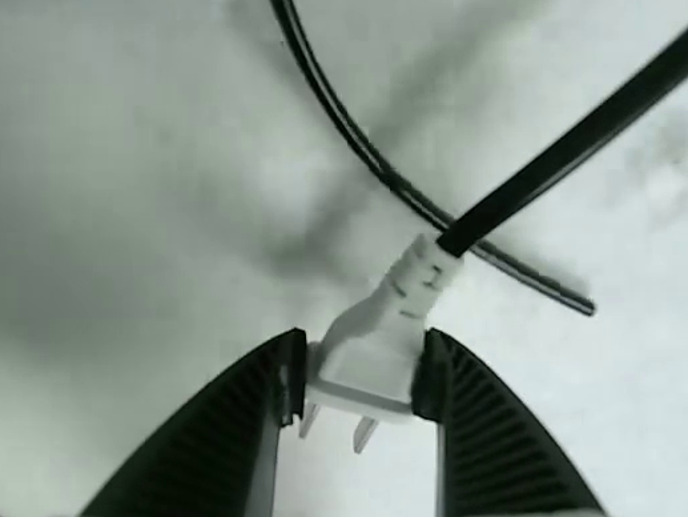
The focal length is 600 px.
- Find out if the two-prong plug at 373,349 is farther than 3 in from the camera
Reply YES or NO.
- YES
- I wonder if the point at 652,271 is further away from the camera than the point at 639,3. Reply YES or NO.
- YES
- Quick one: depth of the point at 57,345?
- About 5.7 in
- Compute the depth of the point at 664,207 in camera coordinates.
- About 4.7 in
